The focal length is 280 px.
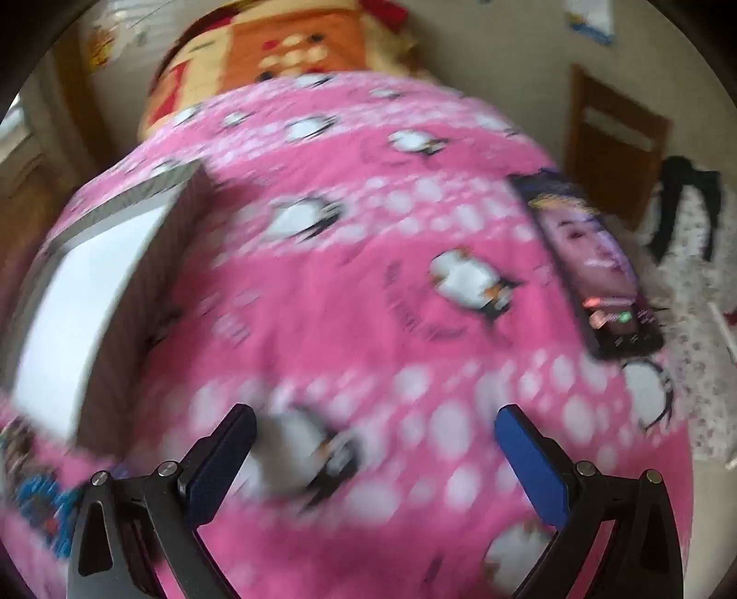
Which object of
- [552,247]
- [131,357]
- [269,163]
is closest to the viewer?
[131,357]

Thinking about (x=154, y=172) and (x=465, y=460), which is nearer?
(x=465, y=460)

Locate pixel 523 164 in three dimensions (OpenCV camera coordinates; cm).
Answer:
(13.8, -14.7, 19.9)

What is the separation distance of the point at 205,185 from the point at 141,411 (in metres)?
0.18

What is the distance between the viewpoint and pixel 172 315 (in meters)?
0.14

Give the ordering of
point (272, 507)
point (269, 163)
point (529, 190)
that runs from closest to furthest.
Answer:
1. point (272, 507)
2. point (529, 190)
3. point (269, 163)

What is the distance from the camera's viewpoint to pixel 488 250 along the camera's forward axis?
0.503ft

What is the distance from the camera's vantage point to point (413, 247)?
0.16 m

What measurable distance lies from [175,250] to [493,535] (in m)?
0.24

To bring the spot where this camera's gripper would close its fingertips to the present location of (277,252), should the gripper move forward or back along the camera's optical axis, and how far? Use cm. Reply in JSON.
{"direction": "forward", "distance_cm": 3.2}

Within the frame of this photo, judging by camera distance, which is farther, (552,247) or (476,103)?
(476,103)

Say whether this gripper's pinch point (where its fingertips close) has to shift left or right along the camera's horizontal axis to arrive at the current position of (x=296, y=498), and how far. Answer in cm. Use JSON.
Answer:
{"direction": "left", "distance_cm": 3.1}

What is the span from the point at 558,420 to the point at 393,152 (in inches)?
8.53

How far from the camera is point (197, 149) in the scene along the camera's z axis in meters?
0.24

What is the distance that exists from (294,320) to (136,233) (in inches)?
8.47

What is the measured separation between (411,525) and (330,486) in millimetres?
36

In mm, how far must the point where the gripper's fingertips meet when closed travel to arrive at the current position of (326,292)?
61

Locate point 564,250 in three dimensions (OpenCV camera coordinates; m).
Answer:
(0.124, -0.050, 0.148)

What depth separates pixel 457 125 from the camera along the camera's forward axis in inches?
8.33

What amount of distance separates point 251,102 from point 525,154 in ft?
1.11

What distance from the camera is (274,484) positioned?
0.325 ft

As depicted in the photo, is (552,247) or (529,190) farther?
(529,190)

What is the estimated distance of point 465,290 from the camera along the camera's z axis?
0.461 feet

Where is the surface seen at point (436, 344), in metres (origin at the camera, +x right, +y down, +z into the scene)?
(0.030, 0.008, 0.127)

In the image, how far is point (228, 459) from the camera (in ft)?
0.27

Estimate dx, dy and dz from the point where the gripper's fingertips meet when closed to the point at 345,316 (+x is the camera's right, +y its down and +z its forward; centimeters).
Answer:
(-1.4, -4.2, 0.8)

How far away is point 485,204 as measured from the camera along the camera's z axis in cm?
17.1
